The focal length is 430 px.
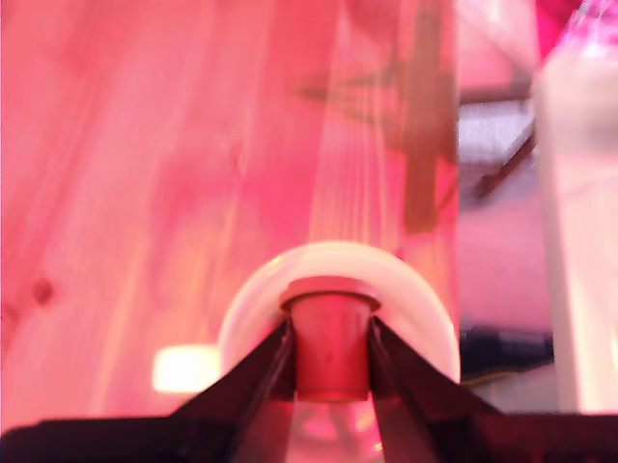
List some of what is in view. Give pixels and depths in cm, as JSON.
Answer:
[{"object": "coffee capsule", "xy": [329, 345], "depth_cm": 10.9}]

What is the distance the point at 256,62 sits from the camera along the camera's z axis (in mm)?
291

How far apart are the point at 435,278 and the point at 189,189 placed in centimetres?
14.9

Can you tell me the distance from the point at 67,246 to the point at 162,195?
0.057m

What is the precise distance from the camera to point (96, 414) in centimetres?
21.0

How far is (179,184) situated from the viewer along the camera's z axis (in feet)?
0.838

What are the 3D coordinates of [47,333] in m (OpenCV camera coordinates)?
(-0.134, 0.050, 0.222)

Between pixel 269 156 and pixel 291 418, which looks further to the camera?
pixel 269 156

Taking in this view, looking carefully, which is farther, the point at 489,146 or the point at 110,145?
the point at 489,146

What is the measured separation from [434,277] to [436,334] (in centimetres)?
8.9

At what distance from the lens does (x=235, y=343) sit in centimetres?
15.3

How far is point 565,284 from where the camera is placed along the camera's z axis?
0.234 meters

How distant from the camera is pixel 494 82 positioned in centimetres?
63.2

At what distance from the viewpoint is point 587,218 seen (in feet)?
0.806

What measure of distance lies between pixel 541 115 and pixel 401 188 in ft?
0.346

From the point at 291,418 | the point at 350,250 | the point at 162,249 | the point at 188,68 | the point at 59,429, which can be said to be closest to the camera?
the point at 59,429

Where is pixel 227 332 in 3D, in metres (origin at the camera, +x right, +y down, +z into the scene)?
(-0.029, 0.033, 0.150)

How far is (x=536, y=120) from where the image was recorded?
28.2 centimetres
